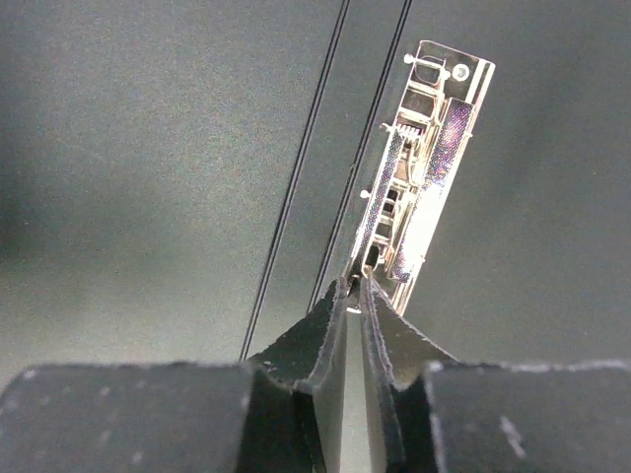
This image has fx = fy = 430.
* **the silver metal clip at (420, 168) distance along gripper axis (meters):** 0.04
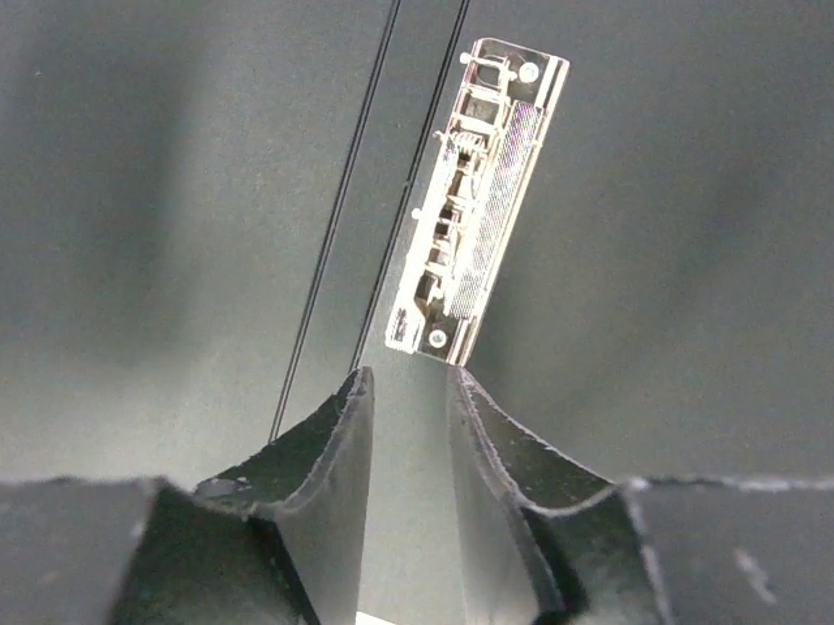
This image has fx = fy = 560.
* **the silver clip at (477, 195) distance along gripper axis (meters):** 0.06
